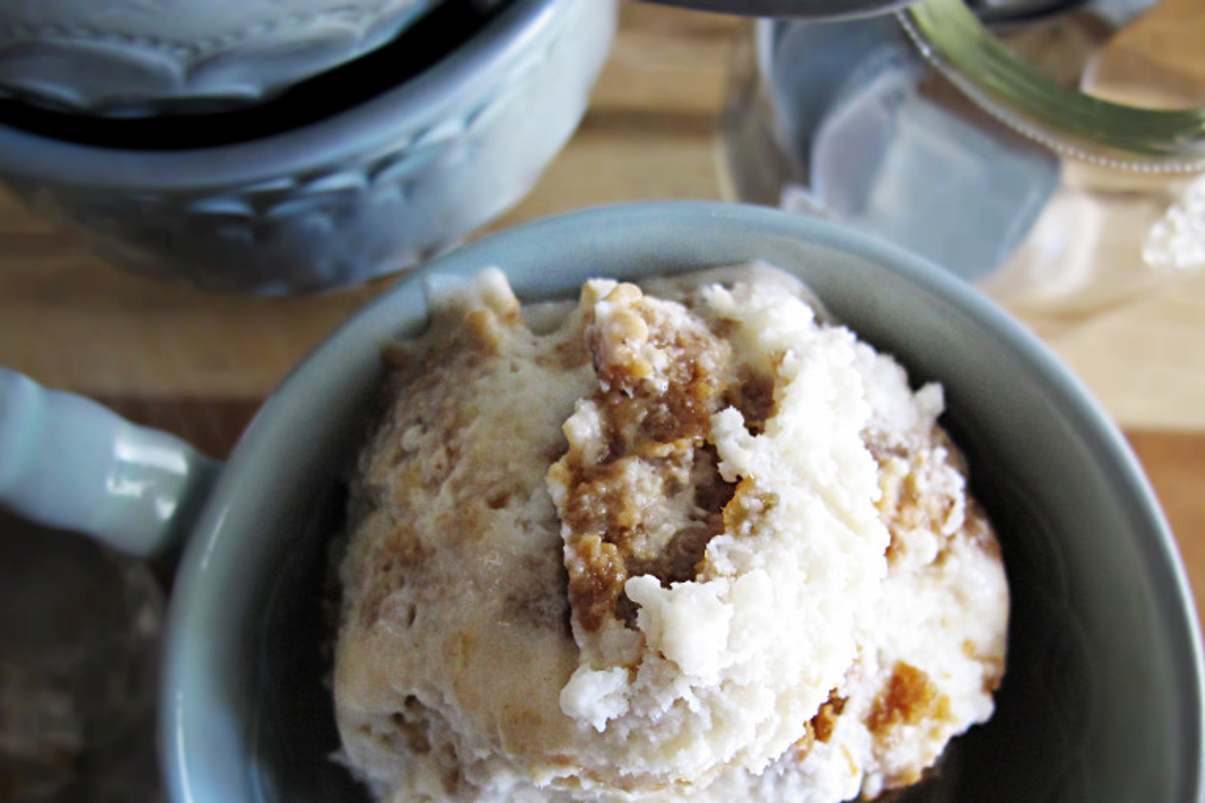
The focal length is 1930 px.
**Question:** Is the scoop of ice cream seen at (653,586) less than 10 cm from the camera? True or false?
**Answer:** false

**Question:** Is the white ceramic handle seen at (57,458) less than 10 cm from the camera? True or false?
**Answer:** false

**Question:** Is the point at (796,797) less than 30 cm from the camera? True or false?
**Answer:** true

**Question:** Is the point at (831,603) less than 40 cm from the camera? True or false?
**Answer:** true

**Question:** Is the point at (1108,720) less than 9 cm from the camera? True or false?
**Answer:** false

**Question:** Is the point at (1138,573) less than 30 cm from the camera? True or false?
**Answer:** true

